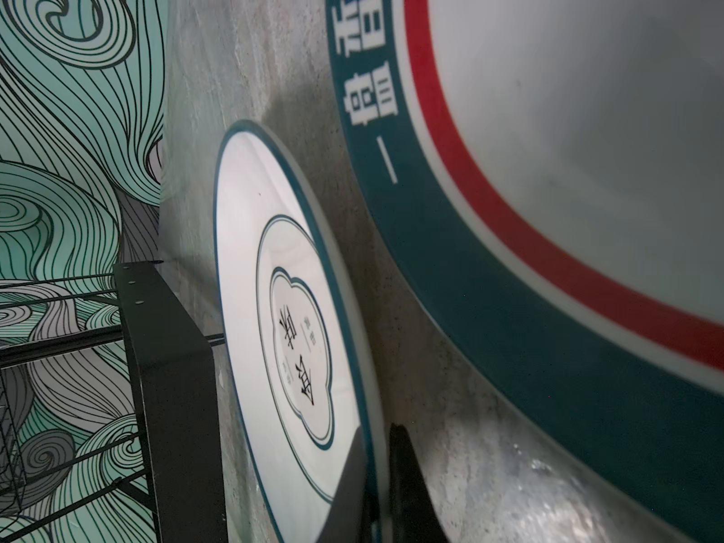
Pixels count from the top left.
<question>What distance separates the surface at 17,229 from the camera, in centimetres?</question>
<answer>51.3 centimetres</answer>
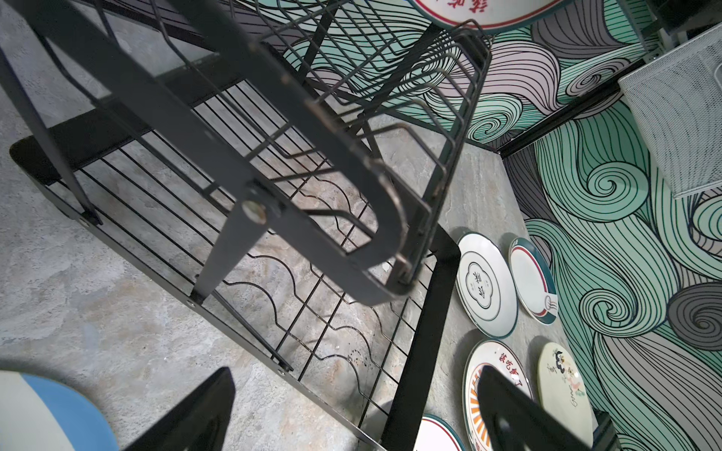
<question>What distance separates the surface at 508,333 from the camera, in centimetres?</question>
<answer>48.8 centimetres</answer>
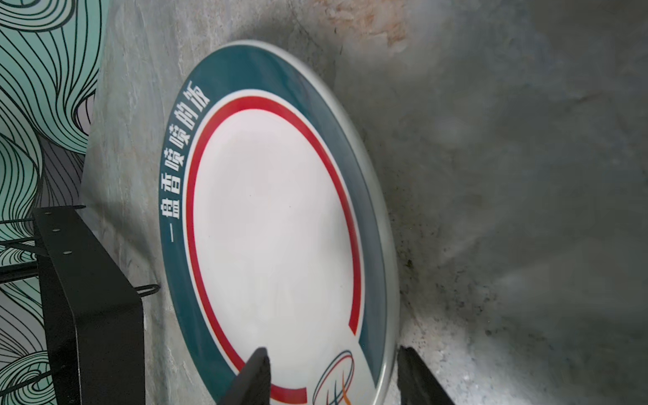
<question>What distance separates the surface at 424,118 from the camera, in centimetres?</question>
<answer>10.8 centimetres</answer>
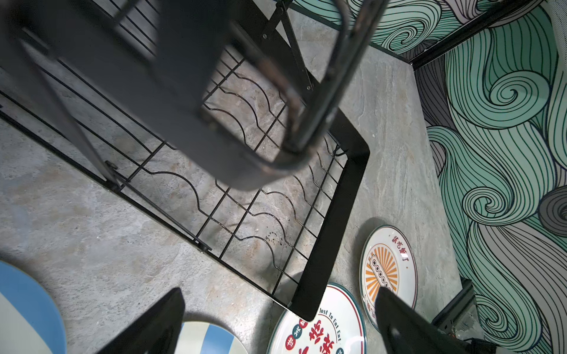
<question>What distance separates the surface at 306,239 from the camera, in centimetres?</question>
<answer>32.5 centimetres</answer>
